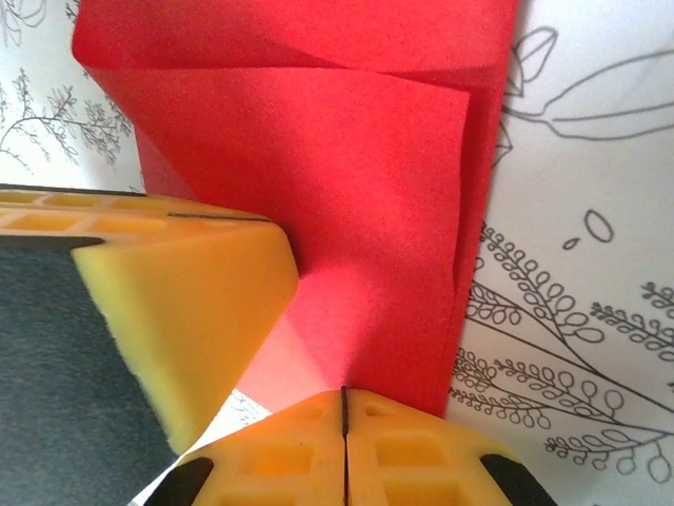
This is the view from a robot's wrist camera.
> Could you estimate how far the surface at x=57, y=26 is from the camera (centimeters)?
roughly 11.3 centimeters
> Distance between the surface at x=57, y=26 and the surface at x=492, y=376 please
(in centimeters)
roughly 14.0 centimeters
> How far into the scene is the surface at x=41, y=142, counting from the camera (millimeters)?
roughly 150 millimeters
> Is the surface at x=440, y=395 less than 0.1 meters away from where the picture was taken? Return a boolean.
true
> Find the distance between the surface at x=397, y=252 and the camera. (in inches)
roughly 2.8 inches
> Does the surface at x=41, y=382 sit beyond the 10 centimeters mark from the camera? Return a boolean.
false
